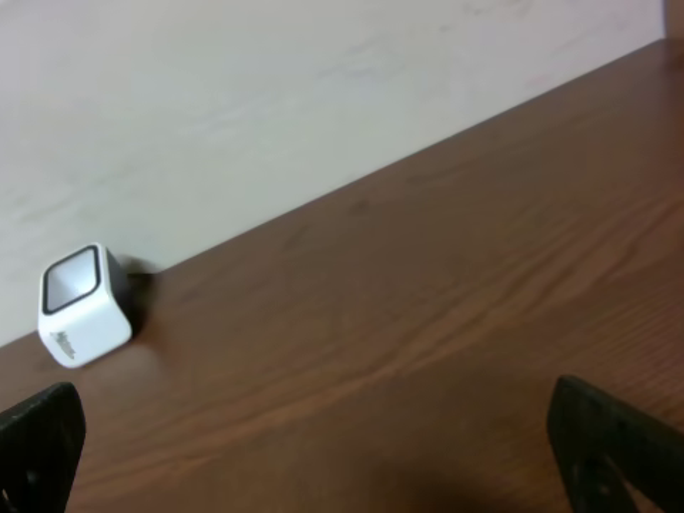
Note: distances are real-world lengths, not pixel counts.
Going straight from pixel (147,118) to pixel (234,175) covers five inches.
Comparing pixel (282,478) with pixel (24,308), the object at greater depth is pixel (24,308).
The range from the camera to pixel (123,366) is eighteen inches.
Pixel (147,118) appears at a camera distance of twenty inches.
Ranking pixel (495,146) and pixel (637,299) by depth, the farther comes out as pixel (495,146).
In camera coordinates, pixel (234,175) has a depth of twenty-three inches.
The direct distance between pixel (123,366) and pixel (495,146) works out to nineteen inches.
